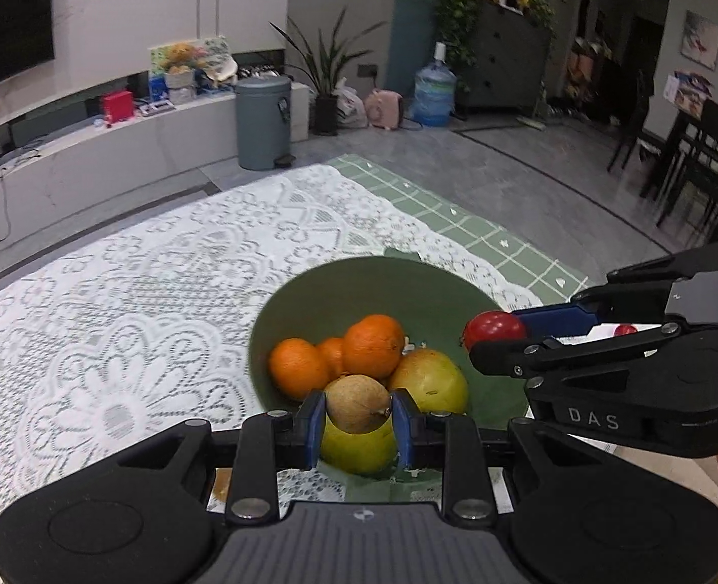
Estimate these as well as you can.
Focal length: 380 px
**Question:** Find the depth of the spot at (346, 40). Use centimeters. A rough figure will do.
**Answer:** 177

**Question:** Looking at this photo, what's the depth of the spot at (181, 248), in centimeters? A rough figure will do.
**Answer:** 45

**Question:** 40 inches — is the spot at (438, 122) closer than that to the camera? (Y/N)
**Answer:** N

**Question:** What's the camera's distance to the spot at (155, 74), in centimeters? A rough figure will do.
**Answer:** 138

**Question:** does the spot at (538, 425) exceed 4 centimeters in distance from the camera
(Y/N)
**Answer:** Y

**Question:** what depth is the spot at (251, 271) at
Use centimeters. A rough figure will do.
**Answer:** 42

